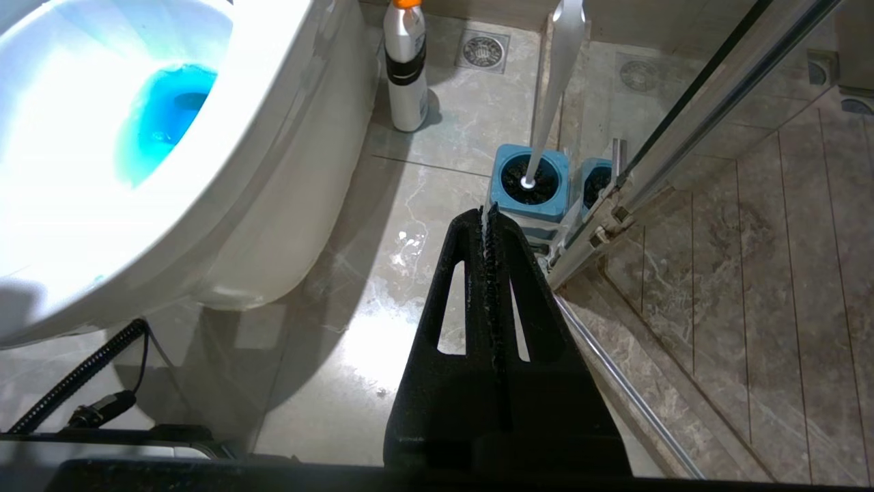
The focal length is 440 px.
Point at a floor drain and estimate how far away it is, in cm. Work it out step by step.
Position in the image: (638, 72)
Edge pixels: (620, 76), (657, 76)
Apparent size = 657 - 620 = 37 px
True size ≈ 7.7 cm
Distance from the camera = focal length · true size / apparent size = 440 · 7.7 / 37 = 91.6 cm
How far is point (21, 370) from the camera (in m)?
0.659
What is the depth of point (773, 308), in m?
0.706
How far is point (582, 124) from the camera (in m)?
0.796
